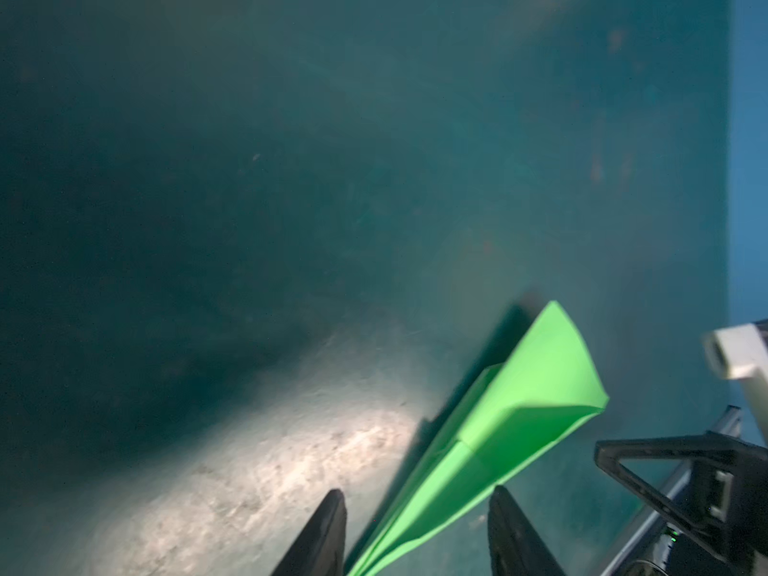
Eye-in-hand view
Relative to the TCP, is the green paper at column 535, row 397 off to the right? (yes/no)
Yes.
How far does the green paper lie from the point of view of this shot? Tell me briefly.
Around 21.3cm.
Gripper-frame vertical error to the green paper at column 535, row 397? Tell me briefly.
Move 6.1cm down.
